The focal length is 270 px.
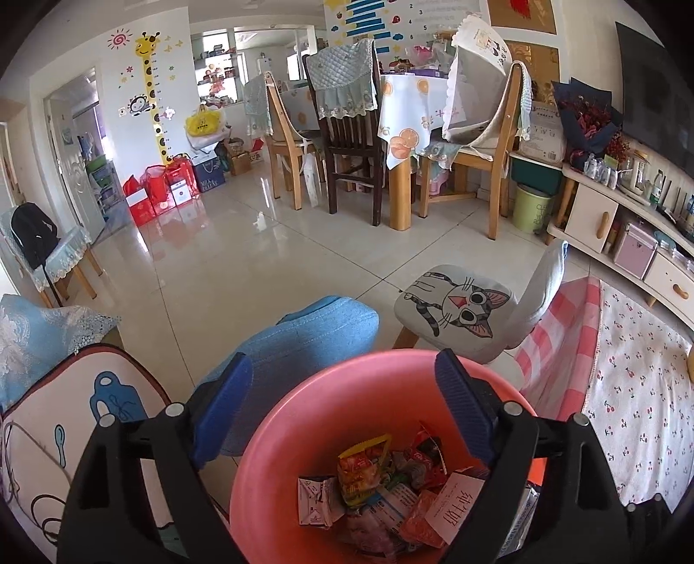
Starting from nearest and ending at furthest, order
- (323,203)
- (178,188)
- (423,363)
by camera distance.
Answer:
(423,363), (323,203), (178,188)

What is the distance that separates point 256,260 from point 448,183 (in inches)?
53.62

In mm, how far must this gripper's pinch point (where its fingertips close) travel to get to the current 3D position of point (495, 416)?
81

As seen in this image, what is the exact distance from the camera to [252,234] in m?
1.496

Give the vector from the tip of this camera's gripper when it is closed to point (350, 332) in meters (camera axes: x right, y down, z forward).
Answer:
(0.009, 0.024, 0.183)

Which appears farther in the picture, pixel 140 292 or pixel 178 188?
pixel 178 188

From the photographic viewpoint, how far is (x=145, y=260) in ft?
4.761

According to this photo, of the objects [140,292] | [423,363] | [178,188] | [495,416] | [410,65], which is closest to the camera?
[495,416]

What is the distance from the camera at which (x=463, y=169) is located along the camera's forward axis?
1.549m

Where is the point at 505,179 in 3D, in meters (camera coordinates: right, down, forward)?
(0.933, -0.596, 1.234)

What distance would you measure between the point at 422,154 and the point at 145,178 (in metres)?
2.493

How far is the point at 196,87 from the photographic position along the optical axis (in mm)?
2016

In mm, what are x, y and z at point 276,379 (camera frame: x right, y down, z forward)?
(-68, 99, 256)

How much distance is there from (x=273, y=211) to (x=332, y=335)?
62.81 inches

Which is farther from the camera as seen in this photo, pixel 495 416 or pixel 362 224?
pixel 362 224

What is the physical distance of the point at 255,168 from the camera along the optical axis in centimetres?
273.8

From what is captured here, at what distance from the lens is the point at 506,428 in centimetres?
6.1

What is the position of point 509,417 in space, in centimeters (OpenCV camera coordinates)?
(5.2, 4.2, 6.3)

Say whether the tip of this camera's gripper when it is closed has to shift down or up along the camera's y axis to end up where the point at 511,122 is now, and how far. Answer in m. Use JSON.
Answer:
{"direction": "up", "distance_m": 0.722}

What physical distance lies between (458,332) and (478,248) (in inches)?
32.97

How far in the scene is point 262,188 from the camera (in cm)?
213.2

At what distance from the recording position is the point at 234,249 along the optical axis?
54.52 inches

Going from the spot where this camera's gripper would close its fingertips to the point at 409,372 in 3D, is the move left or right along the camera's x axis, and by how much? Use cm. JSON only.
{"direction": "right", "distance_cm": 5.3}

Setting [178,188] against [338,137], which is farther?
[178,188]

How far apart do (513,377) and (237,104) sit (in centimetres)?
342.3

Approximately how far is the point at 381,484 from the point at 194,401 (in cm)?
27.0

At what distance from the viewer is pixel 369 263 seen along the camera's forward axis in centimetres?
114.9
